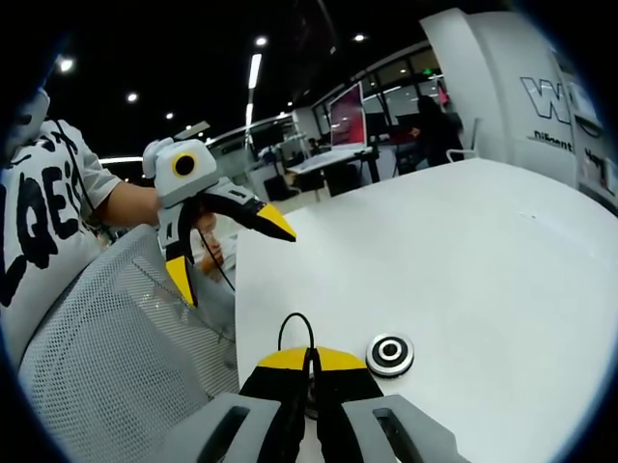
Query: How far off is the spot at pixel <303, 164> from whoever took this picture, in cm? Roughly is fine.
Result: around 75 centimeters
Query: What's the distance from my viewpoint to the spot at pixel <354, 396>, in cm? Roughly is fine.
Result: around 6 centimeters
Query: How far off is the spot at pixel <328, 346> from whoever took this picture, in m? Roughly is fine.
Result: around 0.19 meters
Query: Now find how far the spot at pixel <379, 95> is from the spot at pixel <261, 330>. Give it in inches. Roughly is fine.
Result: around 173 inches
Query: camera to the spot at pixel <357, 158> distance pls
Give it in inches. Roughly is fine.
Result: around 26 inches
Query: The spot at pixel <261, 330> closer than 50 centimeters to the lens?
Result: yes
